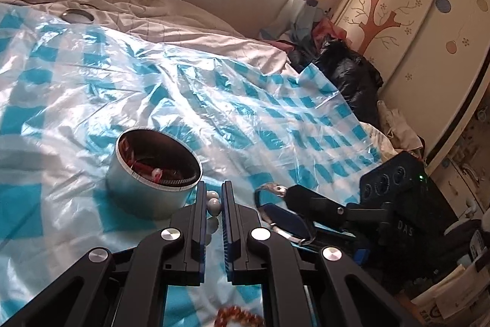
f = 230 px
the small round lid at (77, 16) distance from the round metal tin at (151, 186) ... 0.588 m
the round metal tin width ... 0.086 m
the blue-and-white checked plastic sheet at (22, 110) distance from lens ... 0.212 m
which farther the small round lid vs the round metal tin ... the small round lid
